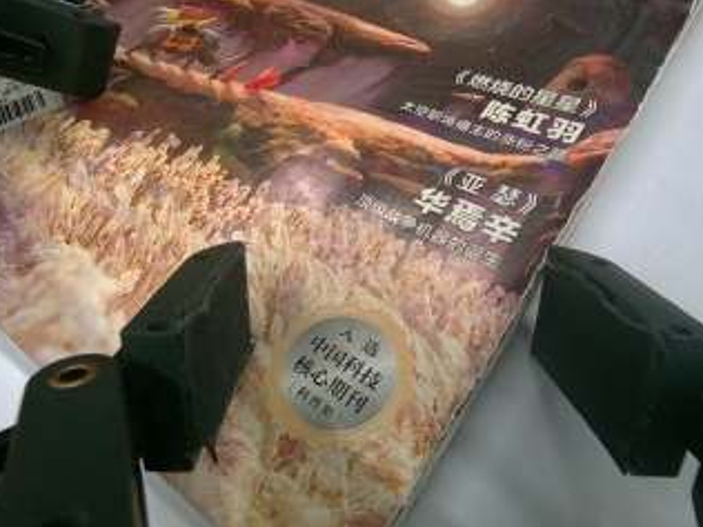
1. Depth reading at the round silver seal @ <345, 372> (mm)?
About 95 millimeters
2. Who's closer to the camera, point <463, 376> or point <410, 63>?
Point <463, 376>
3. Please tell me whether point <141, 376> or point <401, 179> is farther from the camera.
Point <401, 179>
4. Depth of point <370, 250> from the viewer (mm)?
About 109 millimeters
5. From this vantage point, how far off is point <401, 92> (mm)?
About 134 millimeters
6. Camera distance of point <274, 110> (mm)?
About 136 millimeters
